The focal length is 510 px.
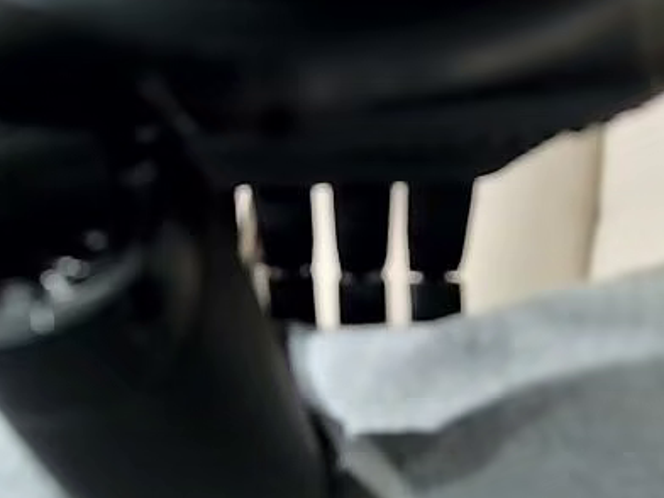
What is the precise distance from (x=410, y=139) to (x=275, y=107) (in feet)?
0.055

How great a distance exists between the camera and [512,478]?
111mm

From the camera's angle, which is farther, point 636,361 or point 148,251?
point 636,361

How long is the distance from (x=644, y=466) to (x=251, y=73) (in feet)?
0.390

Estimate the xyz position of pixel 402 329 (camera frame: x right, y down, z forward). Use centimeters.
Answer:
(1.8, 2.0, 12.6)

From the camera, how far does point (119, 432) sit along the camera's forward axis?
0.210 ft

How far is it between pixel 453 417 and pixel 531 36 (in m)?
0.082

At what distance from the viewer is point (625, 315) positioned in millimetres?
127

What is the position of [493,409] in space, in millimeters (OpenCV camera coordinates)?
(36, 36, 111)

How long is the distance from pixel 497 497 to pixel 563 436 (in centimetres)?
2.1

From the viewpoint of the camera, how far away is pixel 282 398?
0.082m

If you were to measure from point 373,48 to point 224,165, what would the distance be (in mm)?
24

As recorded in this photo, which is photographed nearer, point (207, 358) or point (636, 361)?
point (207, 358)

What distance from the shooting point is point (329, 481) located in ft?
0.335

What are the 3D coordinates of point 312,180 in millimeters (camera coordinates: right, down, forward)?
(-3, -10, 74)

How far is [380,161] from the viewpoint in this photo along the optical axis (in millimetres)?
68

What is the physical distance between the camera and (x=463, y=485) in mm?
111

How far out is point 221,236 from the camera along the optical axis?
0.214ft

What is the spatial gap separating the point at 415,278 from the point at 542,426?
4.7 centimetres

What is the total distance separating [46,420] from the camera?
6.1 centimetres

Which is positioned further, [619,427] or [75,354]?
[619,427]
